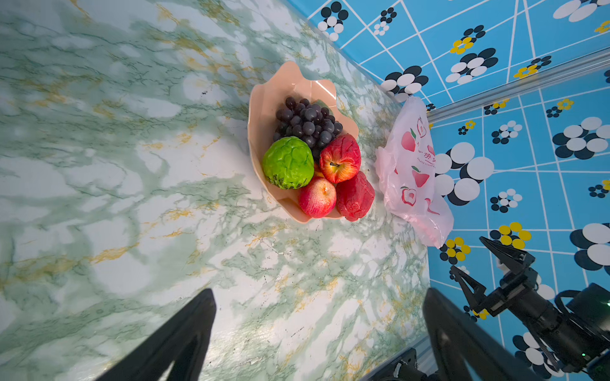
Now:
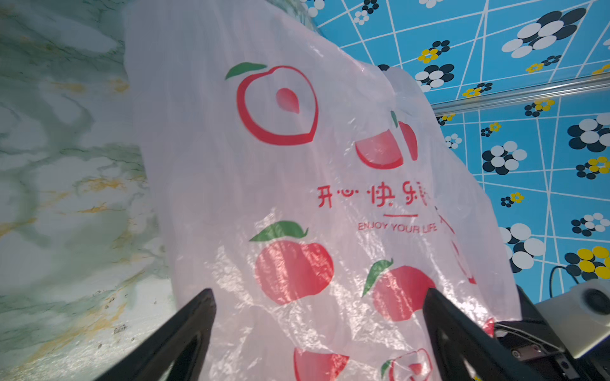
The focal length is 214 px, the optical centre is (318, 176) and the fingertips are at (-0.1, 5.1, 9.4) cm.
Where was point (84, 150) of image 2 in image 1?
[165, 190]
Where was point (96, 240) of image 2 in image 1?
[176, 257]
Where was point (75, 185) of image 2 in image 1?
[160, 216]
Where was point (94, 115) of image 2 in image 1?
[170, 163]
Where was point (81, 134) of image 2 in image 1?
[162, 178]
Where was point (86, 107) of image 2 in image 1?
[165, 158]
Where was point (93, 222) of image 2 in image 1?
[174, 244]
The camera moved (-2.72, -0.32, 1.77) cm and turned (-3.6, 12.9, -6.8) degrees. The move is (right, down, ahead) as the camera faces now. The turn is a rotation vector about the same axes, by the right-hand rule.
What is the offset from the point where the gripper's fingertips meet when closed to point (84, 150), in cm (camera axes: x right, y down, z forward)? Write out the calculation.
Same point in image 1: (165, 190)
Lens distortion: small
With the camera's turn undone = (165, 190) rotated by (3.6, -12.9, 6.8) degrees = (76, 152)
Parallax in x = 76 − 84 = -8 px, too small to triangulate
Depth by eye ≈ 19.3 cm
Right of the camera ≈ -21.2 cm
Down from the camera ≈ -2.2 cm
From the fingertips = (right, down, depth) − fingertips = (-21.2, -2.2, 19.3) − (-0.1, 5.1, 9.4) = (-21.1, -7.3, 9.9) cm
Would closing now pinch that exact spot? no
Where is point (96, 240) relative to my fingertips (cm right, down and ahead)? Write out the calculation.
Same point in image 1: (176, 257)
Lens distortion: small
With the camera's turn undone = (176, 257) rotated by (3.6, -12.9, 6.8) degrees = (87, 234)
Parallax in x = 87 − 96 = -9 px, too small to triangulate
Depth by eye ≈ 19.8 cm
Right of the camera ≈ -20.6 cm
Down from the camera ≈ 5.6 cm
From the fingertips = (right, down, depth) − fingertips = (-20.6, 5.6, 19.8) − (-0.1, 5.1, 9.4) = (-20.5, 0.5, 10.4) cm
Would closing now pinch that exact spot? no
